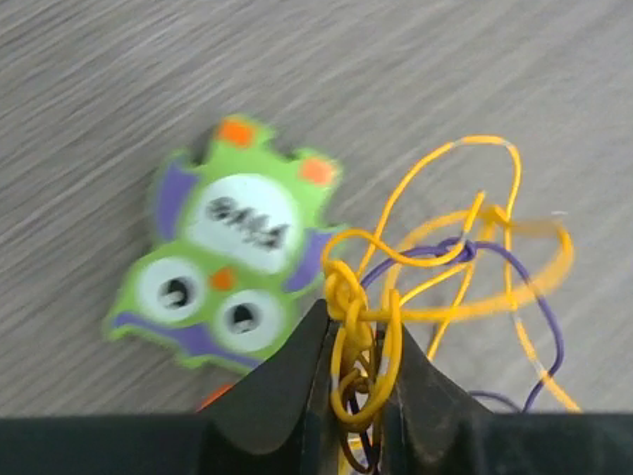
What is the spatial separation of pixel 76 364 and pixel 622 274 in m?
0.192

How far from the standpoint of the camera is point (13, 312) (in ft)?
0.582

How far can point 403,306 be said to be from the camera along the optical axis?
20.3cm

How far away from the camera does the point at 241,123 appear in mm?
175

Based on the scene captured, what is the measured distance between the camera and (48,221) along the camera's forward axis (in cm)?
18.0

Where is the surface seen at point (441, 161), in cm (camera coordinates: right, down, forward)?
(4.3, -2.6, 20.7)

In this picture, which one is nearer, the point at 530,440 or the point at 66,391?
the point at 530,440

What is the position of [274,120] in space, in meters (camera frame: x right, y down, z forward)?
(-0.013, -0.037, 0.195)

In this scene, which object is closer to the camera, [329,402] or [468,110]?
[329,402]

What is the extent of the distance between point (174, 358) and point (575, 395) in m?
0.144

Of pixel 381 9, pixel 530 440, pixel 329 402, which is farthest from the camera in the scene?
pixel 381 9

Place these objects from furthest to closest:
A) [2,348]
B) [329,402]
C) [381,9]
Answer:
[381,9] → [2,348] → [329,402]

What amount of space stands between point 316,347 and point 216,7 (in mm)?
124

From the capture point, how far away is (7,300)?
17.7 cm

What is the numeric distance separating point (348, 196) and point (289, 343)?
0.091 metres

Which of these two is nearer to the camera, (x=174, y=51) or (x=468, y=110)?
(x=174, y=51)

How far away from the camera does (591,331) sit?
21.9 cm

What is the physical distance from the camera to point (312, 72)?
0.198 m

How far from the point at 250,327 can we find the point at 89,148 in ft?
0.229

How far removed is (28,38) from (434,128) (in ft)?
0.413

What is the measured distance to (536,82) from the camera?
216mm

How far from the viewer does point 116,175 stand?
0.604 feet

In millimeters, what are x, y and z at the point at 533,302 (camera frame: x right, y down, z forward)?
(79, 24, 214)
